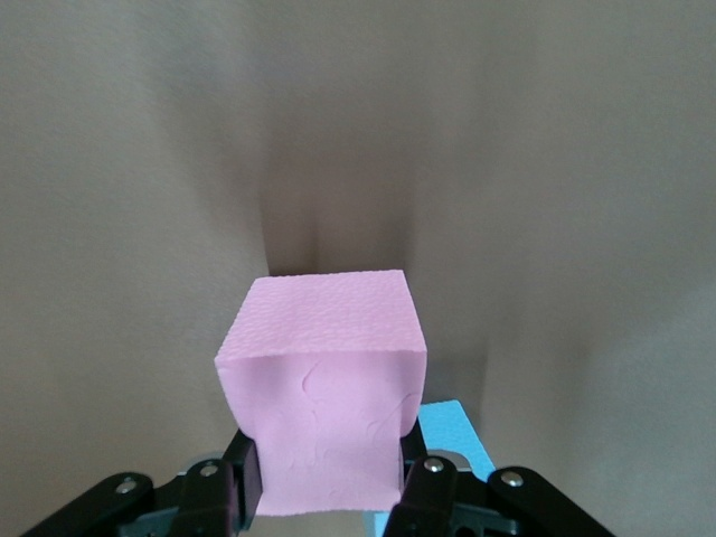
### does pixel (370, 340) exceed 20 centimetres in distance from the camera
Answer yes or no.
no

